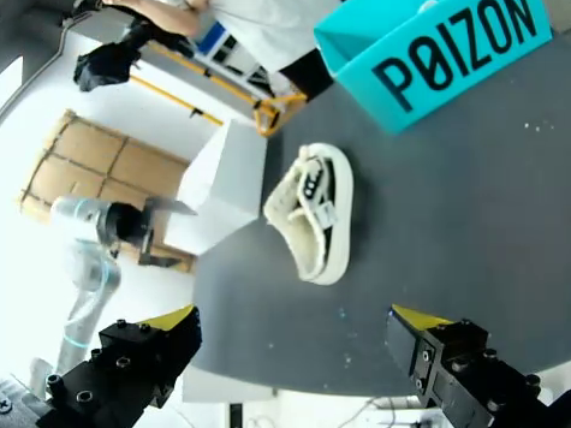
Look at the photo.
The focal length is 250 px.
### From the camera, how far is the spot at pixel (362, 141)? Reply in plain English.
The spot at pixel (362, 141) is at a depth of 44.9 centimeters.

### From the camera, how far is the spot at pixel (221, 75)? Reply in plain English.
The spot at pixel (221, 75) is at a depth of 212.5 centimeters.

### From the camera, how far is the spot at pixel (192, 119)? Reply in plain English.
The spot at pixel (192, 119) is at a depth of 210.4 centimeters.

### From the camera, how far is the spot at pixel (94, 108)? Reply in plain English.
The spot at pixel (94, 108) is at a depth of 151.4 centimeters.

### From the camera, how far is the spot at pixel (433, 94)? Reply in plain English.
The spot at pixel (433, 94) is at a depth of 31.2 centimeters.

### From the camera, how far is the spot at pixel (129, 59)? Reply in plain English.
The spot at pixel (129, 59) is at a depth of 119.5 centimeters.

